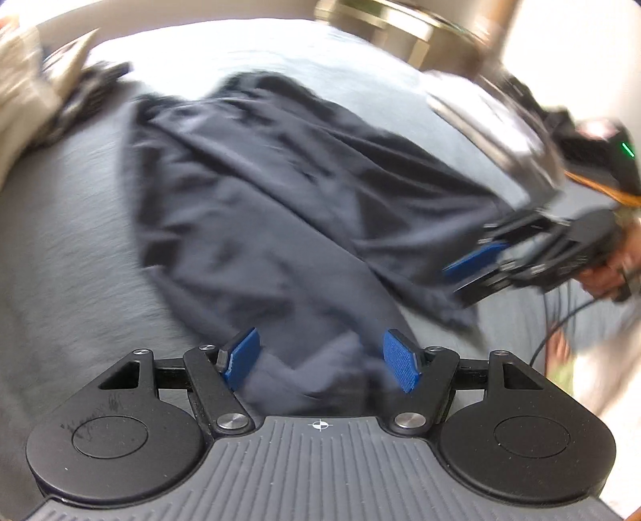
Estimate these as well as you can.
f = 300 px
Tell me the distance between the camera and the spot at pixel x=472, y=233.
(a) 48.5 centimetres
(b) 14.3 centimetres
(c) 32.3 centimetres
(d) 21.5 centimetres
(c) 32.3 centimetres
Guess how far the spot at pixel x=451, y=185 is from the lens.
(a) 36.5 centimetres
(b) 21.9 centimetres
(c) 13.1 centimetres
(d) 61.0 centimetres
(a) 36.5 centimetres
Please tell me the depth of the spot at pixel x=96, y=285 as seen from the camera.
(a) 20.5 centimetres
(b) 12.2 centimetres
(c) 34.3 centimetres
(a) 20.5 centimetres
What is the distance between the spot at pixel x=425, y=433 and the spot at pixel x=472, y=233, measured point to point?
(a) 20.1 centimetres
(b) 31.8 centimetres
(b) 31.8 centimetres
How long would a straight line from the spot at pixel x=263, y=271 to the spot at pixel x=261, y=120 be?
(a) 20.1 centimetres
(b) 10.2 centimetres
(a) 20.1 centimetres
